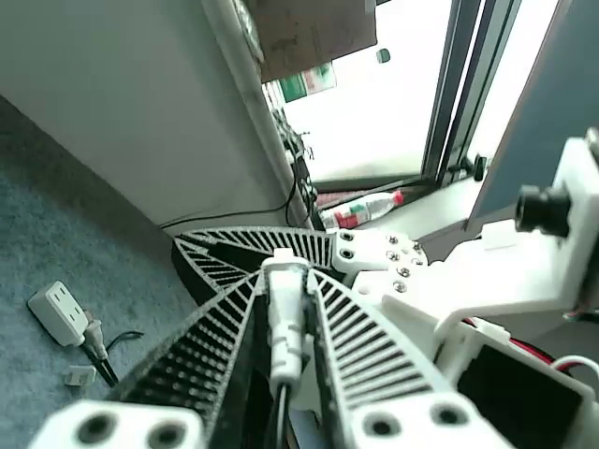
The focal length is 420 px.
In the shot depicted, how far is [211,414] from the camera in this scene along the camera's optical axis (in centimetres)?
8.1

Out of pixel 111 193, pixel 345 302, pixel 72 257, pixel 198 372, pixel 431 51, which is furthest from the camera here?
pixel 431 51

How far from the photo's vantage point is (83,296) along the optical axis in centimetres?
45.6

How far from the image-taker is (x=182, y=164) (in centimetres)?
69.3

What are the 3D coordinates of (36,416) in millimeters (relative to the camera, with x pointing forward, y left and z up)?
(324, 202, -146)

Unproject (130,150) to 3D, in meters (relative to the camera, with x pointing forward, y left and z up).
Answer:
(0.619, 0.247, 0.112)

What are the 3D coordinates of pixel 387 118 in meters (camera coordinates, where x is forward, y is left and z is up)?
(1.020, -0.210, 0.261)

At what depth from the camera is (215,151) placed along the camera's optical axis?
69.9cm

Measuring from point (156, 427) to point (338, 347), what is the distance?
44 millimetres

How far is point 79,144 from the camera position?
0.57 m

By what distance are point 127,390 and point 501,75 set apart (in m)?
0.96

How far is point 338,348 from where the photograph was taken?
100 mm

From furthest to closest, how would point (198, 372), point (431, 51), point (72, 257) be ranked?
point (431, 51)
point (72, 257)
point (198, 372)

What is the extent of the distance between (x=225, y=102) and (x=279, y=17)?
145mm

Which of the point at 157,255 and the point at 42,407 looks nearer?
the point at 42,407

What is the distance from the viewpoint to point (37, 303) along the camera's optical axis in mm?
358

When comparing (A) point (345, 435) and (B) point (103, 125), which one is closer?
(A) point (345, 435)

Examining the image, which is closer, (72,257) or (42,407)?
(42,407)

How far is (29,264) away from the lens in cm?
39.3

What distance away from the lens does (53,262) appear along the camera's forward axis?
1.414 ft

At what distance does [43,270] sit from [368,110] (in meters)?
0.77

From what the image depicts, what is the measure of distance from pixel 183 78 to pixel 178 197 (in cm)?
26.3

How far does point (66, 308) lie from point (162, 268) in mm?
337
